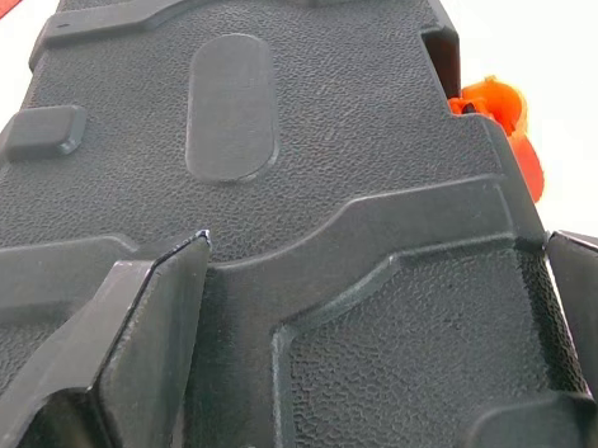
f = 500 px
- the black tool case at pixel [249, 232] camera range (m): 0.113
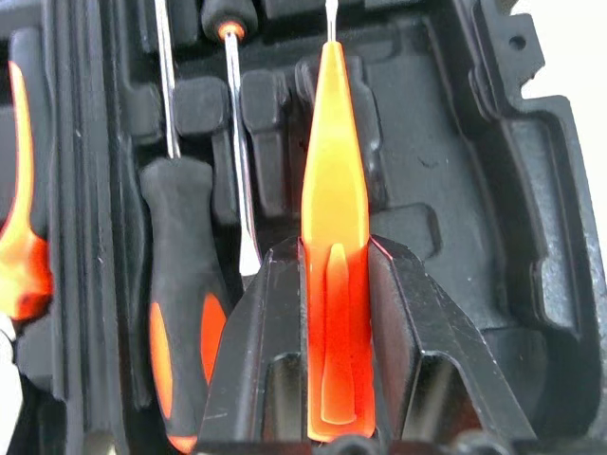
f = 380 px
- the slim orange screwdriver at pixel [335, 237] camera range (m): 0.090
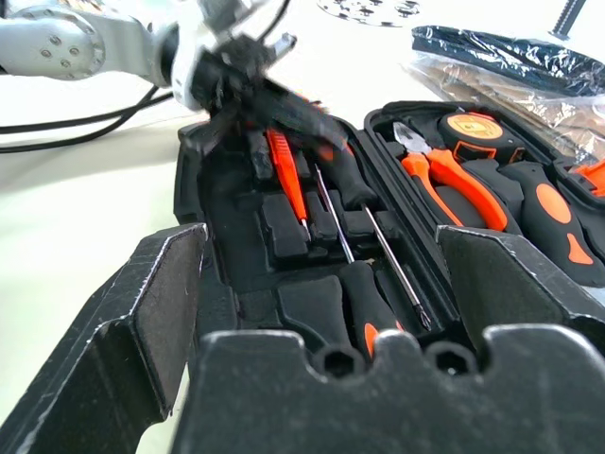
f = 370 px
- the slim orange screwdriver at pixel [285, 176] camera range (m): 0.259
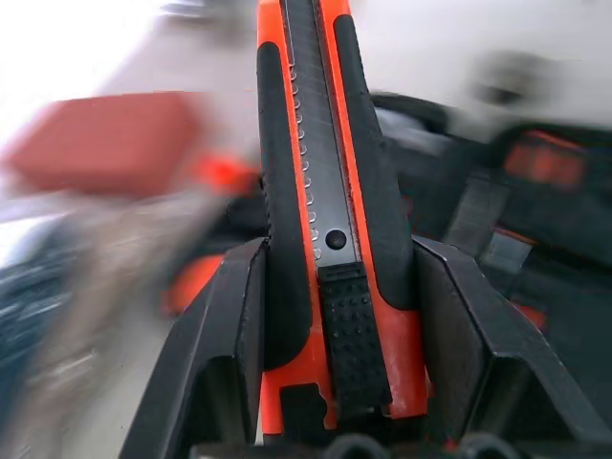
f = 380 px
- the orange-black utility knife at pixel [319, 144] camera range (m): 0.094
